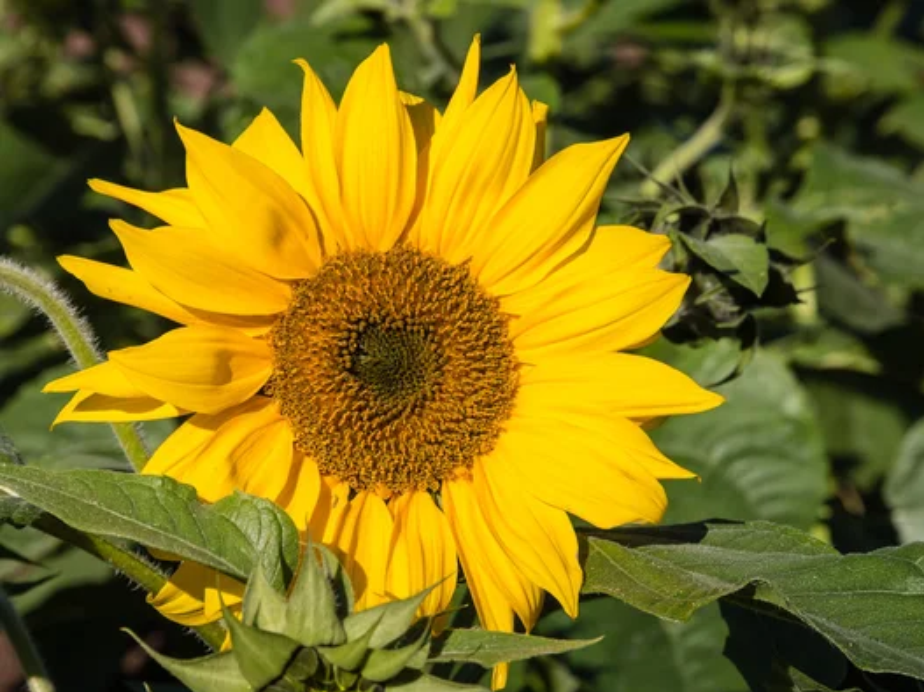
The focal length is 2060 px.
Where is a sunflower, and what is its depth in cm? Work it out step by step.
Pixel: (398, 342)
Edge pixels: (93, 184), (688, 473)
Size in pixels = √((688 − 93)² + (473 − 184)²) = 661 px
Real size ≈ 15.7 cm
Depth = focal length × real size / size in pixels = 2060 × 15.7 / 661 = 48.9 cm
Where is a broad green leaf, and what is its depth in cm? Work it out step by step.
Pixel: (749, 451)
Edge pixels: (667, 514), (809, 405)
Size in pixels = √((809 − 667)² + (514 − 405)²) = 179 px
Real size ≈ 6.0 cm
Depth = focal length × real size / size in pixels = 2060 × 6.0 / 179 = 69.1 cm
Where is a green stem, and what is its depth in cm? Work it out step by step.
Pixel: (125, 568)
Edge pixels: (42, 515), (225, 636)
Size in pixels = √((225 − 42)² + (636 − 515)²) = 219 px
Real size ≈ 5.0 cm
Depth = focal length × real size / size in pixels = 2060 × 5.0 / 219 = 47.0 cm
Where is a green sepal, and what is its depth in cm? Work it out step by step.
Pixel: (312, 603)
Edge pixels: (309, 543), (316, 645)
Size in pixels = √((316 − 309)² + (645 − 543)²) = 102 px
Real size ≈ 2.0 cm
Depth = focal length × real size / size in pixels = 2060 × 2.0 / 102 = 40.4 cm
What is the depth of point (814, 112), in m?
0.954
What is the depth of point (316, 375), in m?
0.501
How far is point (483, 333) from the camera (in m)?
0.511
